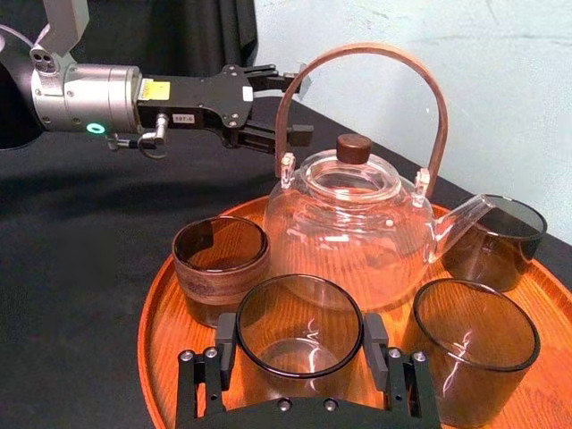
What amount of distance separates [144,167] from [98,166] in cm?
6.8

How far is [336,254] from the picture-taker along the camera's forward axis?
255 millimetres

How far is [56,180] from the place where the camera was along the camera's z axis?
0.475 meters

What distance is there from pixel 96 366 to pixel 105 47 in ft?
2.896

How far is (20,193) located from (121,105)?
26.0 centimetres

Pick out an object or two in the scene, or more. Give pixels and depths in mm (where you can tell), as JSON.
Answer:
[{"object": "yellow label", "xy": [155, 90], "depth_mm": 312}, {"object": "glass", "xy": [300, 334]}]

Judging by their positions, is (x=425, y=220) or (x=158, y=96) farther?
(x=158, y=96)

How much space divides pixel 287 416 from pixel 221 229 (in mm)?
196

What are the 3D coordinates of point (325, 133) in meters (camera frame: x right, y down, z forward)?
(0.070, -0.160, 0.652)

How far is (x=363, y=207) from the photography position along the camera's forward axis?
25.4cm

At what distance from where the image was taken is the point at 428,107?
1.651 ft

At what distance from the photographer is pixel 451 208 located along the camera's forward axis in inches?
17.12

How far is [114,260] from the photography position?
33.8 cm

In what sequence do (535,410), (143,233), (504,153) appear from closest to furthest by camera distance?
(535,410), (143,233), (504,153)

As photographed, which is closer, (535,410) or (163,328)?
(535,410)

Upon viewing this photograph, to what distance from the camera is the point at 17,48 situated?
0.280 meters

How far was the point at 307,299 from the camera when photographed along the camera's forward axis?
20.2cm

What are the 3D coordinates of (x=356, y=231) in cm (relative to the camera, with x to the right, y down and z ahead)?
(4.9, 0.9, 25.2)
